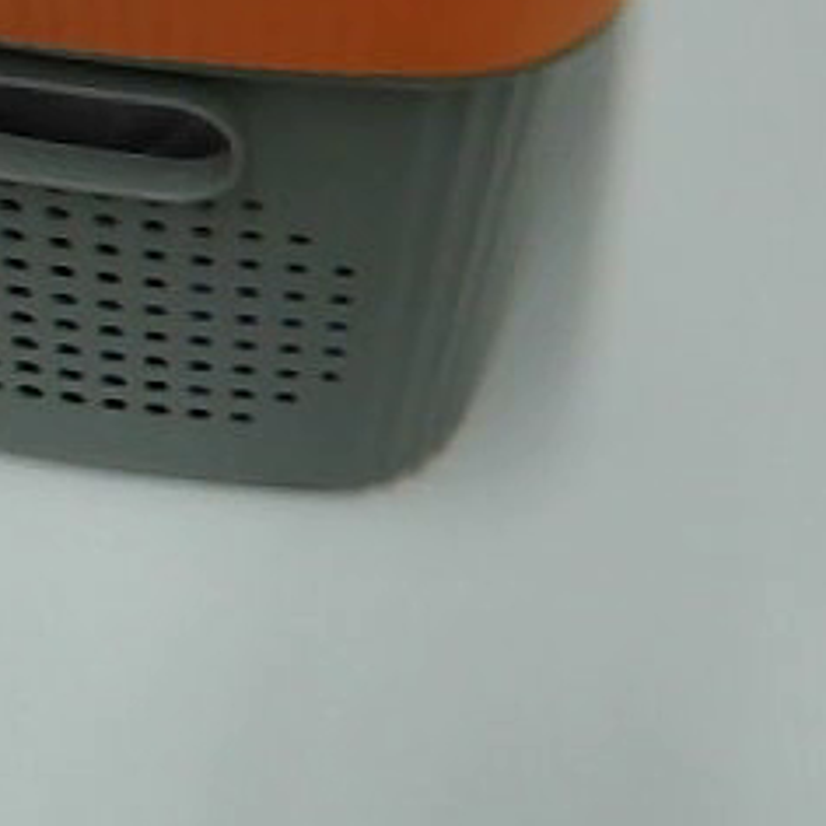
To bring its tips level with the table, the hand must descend twenty-eight centimetres.
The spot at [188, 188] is thirteen centimetres above the table.
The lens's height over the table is thirty-nine centimetres.
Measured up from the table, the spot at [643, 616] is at zero centimetres.
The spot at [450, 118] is fifteen centimetres above the table.
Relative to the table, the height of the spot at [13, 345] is six centimetres.
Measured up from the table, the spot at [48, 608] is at zero centimetres.
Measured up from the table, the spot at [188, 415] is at four centimetres.
